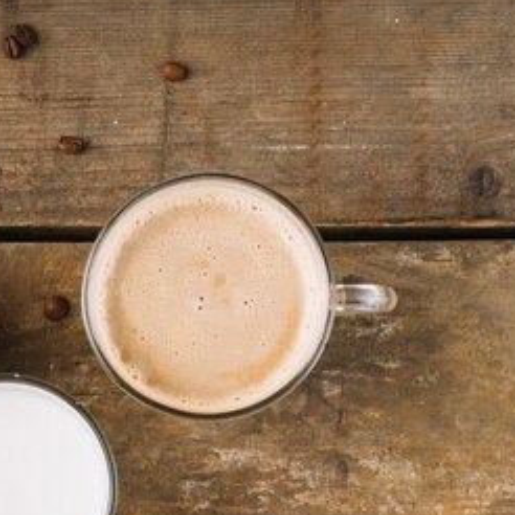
### With the gripper opened to 5.2 cm, will the glass mug of cappuccino at pixel [212, 296] fit between the fingers? Return a boolean.
False

### So how far away from us is the glass mug of cappuccino at pixel [212, 296] in this picture, in centimetres? Just the number.
71.7

### Say the depth of the white milk in glass. Use centimetres. Just the number.
71.2

